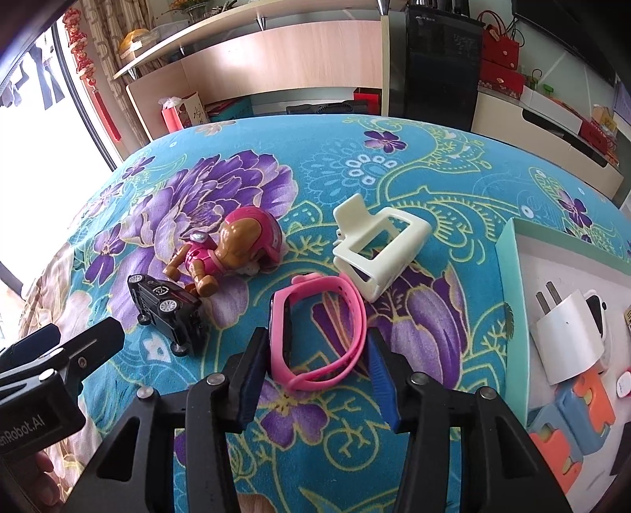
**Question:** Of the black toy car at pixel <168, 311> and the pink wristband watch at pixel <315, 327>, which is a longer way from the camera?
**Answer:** The pink wristband watch.

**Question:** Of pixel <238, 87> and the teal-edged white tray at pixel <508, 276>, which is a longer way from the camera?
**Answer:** Pixel <238, 87>.

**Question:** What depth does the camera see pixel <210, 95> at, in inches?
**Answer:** Approximately 44.7 in.

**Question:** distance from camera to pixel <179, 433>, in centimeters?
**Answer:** The depth is 9.5 cm.

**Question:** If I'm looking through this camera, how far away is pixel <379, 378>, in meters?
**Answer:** About 0.090 m from the camera.

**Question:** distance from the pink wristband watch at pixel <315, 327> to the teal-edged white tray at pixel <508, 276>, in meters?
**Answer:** Around 0.125 m.

